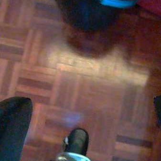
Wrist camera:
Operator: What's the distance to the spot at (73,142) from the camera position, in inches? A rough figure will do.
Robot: The depth is 23 inches.
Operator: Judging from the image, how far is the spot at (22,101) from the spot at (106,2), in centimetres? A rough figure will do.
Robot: Just about 39 centimetres.
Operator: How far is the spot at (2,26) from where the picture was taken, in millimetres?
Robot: 700 millimetres, roughly.
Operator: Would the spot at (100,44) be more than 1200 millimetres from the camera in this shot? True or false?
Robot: False
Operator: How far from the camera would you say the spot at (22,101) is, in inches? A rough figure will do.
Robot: 4 inches from the camera.
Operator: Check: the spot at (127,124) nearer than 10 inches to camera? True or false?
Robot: False
